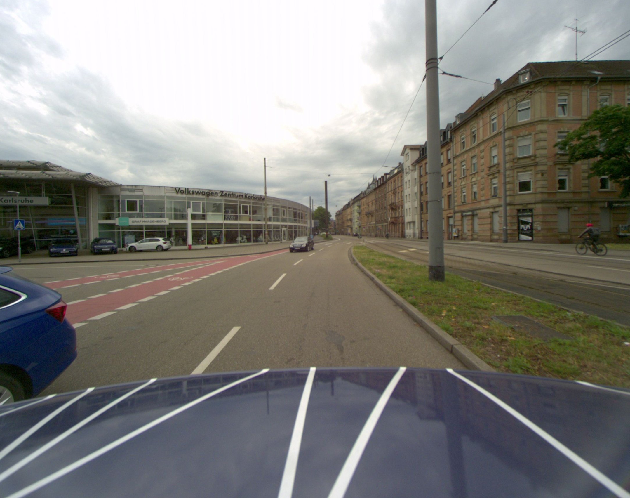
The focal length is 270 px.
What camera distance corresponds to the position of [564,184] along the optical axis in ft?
88.4

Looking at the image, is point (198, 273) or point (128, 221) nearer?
point (198, 273)

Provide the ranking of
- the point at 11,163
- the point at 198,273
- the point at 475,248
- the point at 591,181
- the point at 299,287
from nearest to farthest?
the point at 299,287, the point at 198,273, the point at 475,248, the point at 591,181, the point at 11,163

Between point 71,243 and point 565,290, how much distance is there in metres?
34.1

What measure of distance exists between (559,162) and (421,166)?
962 inches

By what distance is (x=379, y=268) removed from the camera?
36.0 ft

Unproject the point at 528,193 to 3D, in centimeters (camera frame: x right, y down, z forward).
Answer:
(2050, -540, 2552)

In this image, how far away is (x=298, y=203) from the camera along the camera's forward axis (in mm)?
48995

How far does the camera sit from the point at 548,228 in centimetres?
2513

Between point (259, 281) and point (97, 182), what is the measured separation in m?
26.2

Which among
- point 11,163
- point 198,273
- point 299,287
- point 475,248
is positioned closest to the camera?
point 299,287

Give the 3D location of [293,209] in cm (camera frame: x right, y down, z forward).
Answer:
(-390, -708, 4679)

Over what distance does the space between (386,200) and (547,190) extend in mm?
45784

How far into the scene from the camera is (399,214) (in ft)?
200

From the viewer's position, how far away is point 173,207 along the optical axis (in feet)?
103

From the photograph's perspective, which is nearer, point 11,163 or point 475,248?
point 475,248

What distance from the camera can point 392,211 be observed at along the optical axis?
66.3 meters

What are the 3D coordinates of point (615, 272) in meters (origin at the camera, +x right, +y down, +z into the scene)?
(11.00, 0.85, 9.90)

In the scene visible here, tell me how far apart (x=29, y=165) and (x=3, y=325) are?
41.8 metres

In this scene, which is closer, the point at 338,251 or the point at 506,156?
the point at 338,251

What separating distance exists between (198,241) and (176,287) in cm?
2599

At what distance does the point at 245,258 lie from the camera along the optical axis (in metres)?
19.7

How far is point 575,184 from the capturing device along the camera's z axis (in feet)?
81.8
